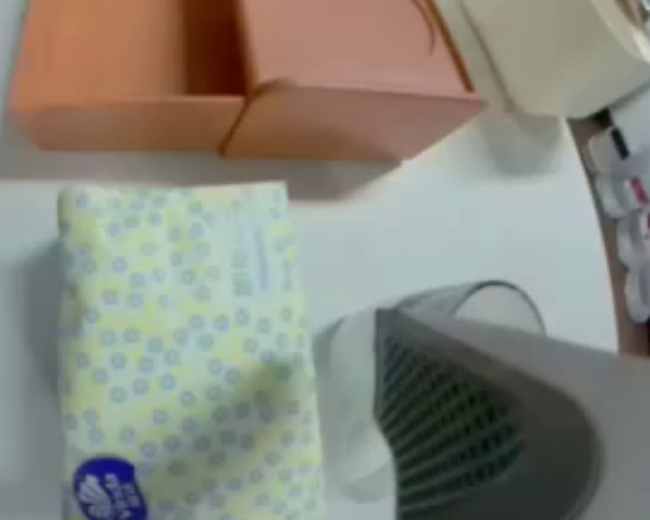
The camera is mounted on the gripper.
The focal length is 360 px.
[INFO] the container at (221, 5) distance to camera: 21.2 cm
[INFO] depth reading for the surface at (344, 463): 21.5 cm
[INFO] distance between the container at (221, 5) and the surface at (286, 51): 11.3 cm
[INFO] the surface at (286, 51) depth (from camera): 15.5 cm
